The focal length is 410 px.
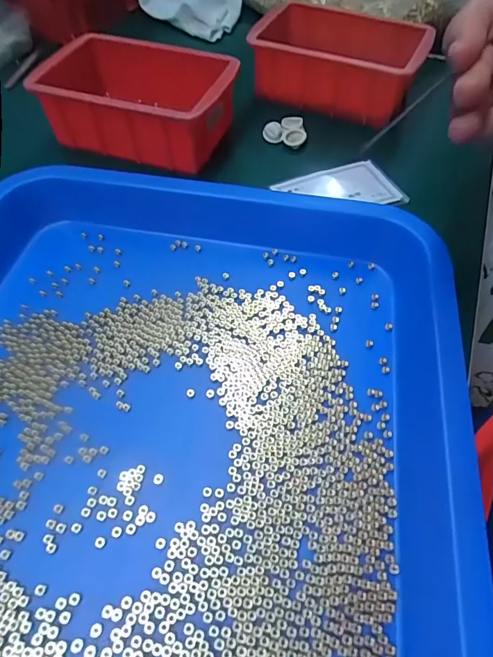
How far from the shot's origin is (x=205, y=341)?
24.2 cm

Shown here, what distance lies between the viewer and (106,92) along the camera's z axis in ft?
1.291

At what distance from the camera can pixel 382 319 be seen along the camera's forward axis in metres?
0.253

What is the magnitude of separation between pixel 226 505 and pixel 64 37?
53.2cm

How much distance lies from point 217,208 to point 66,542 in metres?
0.209

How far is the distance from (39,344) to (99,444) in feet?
0.249

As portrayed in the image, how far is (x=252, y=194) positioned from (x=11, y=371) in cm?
18.0

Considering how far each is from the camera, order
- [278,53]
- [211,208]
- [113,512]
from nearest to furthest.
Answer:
[113,512] < [211,208] < [278,53]

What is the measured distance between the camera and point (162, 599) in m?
0.171

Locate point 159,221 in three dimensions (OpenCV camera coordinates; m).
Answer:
(-0.062, -0.075, 0.292)

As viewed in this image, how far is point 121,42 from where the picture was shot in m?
0.364

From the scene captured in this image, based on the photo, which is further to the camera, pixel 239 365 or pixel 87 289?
pixel 87 289

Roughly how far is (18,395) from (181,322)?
0.317 feet

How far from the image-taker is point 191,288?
264 mm

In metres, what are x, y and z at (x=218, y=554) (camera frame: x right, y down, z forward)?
(-0.012, 0.099, 0.180)

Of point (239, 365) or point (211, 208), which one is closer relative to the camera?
point (239, 365)

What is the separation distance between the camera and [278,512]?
0.191 m

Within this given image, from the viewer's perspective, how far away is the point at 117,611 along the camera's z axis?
0.551 ft

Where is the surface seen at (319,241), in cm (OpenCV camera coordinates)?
(4.9, -5.9, 27.8)

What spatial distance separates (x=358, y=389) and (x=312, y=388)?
0.026 m

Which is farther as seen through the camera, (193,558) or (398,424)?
(398,424)

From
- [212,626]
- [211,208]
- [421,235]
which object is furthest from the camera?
[211,208]

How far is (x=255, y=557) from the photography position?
180 mm
